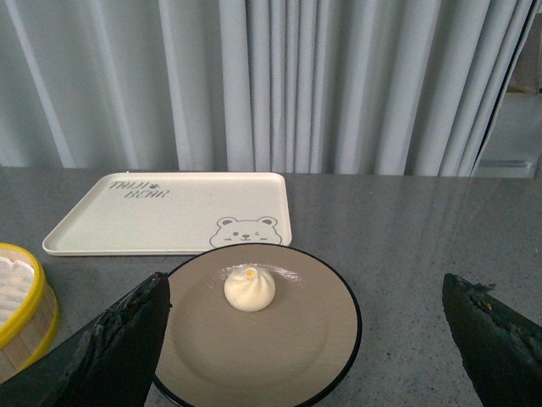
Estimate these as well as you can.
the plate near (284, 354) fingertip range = 26.9 cm
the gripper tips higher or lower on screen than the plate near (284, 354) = higher
